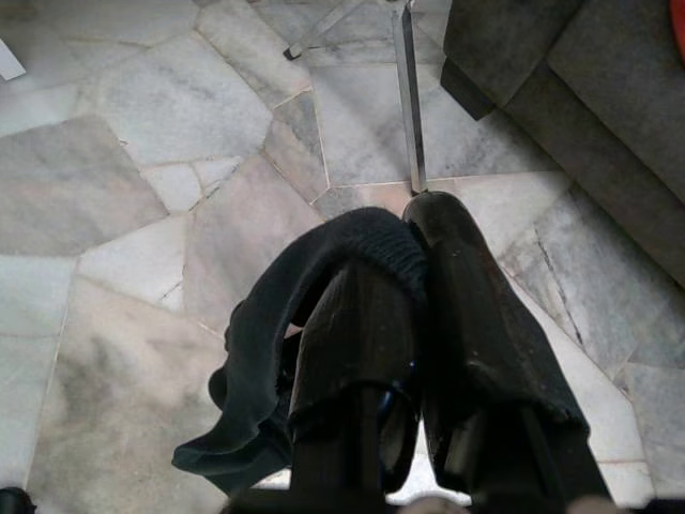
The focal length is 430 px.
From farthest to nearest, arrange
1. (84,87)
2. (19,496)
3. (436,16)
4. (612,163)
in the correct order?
(436,16) > (84,87) > (612,163) > (19,496)

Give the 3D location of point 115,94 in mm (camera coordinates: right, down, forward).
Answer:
(-434, -297, 807)

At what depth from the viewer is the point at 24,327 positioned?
646 mm

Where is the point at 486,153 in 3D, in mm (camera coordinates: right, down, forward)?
(288, -200, 877)

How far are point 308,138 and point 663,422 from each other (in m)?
0.812

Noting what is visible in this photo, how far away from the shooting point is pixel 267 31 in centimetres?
90.4

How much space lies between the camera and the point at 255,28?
2.965 ft

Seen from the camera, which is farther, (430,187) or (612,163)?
(430,187)

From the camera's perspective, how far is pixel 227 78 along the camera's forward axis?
0.851m

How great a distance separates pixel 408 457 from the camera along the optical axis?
7.8 cm

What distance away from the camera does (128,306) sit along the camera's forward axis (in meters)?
0.678

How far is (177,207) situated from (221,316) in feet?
0.689

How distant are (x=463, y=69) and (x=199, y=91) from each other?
51.1 cm

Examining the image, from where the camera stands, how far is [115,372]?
64.3 cm

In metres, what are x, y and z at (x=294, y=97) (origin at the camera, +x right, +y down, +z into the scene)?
(-0.099, -0.306, 0.857)

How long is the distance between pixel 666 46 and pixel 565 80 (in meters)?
0.145

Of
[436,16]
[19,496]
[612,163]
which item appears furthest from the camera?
[436,16]

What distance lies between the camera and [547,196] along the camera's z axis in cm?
86.6

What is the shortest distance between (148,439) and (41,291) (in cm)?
28.7

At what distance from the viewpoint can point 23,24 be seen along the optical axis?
2.736ft

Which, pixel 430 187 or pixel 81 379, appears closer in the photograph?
pixel 81 379

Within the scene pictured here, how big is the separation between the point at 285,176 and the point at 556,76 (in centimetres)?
47.8

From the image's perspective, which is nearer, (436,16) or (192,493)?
(192,493)
